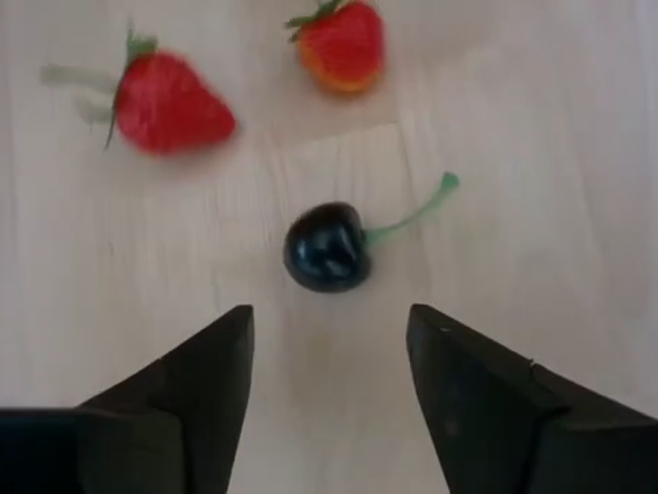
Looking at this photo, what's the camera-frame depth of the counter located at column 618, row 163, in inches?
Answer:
Around 5.3 inches.
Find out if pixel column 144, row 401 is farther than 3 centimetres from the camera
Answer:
yes
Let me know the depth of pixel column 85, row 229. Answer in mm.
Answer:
Roughly 155 millimetres from the viewpoint.
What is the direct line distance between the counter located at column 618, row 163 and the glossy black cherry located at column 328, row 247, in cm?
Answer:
8.8 centimetres or so.
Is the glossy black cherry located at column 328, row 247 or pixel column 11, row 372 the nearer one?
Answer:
The glossy black cherry located at column 328, row 247 is closest.
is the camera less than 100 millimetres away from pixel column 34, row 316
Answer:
no
